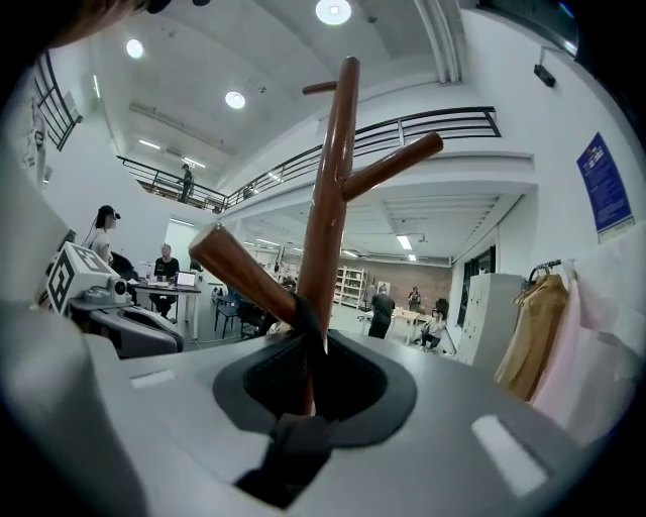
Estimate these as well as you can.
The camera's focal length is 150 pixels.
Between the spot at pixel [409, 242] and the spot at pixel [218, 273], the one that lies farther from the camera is the spot at pixel [409, 242].
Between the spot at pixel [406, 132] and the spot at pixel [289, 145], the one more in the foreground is the spot at pixel [406, 132].
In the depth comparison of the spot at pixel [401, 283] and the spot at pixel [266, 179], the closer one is the spot at pixel [266, 179].
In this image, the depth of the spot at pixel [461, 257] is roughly 3.85 m.
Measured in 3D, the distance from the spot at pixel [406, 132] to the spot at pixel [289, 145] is 3.61 m.
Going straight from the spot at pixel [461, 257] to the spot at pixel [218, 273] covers 5.93 m.
